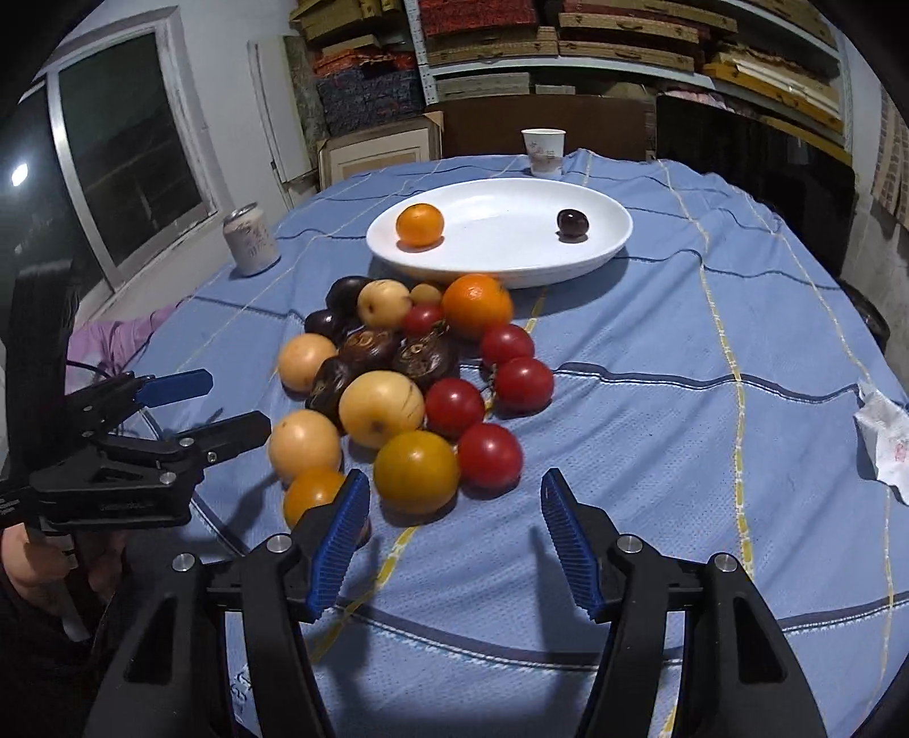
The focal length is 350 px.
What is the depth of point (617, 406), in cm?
17.7
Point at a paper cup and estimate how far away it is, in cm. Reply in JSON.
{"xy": [543, 150], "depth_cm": 46.1}
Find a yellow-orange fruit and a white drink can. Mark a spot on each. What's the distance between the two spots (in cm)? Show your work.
Yellow-orange fruit: pixel (416, 471), depth ≈ 13.8 cm
White drink can: pixel (250, 239), depth ≈ 36.0 cm
Offset in the image plane ≈ 33.1 cm
Depth offset = 36.0 − 13.8 = 22.2 cm
Total distance = √(offset in the image plane² + depth offset²) = √(33.1² + 22.2²) = 39.9 cm
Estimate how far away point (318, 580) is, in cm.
6.6
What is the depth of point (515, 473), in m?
0.148
